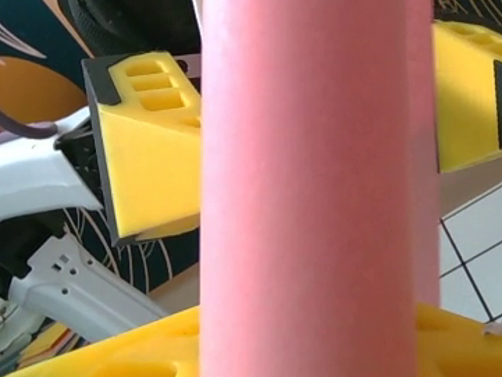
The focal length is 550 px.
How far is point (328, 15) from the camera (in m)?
0.054
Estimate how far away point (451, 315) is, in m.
0.080
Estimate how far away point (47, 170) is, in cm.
35.5
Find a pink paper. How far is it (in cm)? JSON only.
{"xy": [309, 329], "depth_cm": 5.0}
